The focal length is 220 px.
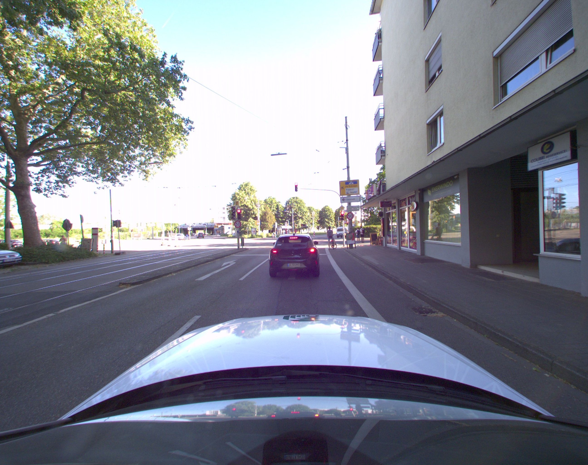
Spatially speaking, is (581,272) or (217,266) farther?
(217,266)

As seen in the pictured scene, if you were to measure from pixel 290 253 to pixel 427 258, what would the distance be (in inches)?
246

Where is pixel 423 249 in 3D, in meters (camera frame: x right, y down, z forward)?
(6.00, 0.87, 10.54)

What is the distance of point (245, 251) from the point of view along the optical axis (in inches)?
686

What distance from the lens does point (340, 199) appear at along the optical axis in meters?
17.6

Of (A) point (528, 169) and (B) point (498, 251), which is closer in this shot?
(A) point (528, 169)

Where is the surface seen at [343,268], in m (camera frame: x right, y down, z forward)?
(1.82, 1.46, 8.83)

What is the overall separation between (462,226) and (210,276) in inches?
342

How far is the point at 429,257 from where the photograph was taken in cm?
967

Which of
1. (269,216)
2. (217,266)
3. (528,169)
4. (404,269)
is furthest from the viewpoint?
(269,216)

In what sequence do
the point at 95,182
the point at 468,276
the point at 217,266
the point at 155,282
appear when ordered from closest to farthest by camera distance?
the point at 468,276 < the point at 155,282 < the point at 217,266 < the point at 95,182

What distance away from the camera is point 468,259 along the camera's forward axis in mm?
7117

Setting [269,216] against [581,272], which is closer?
[581,272]

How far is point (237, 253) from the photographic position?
15.5 meters

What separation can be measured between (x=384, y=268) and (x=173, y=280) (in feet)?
23.4

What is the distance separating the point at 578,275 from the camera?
4060 millimetres

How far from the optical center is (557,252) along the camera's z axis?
181 inches

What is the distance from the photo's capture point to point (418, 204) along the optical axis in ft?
34.8

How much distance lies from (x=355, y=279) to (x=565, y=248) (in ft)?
14.8

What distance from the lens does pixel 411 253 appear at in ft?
36.9

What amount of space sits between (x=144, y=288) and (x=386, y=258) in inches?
358

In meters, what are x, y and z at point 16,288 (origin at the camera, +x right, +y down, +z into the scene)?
(-8.27, 1.65, 6.47)

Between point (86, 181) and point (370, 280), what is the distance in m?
29.9
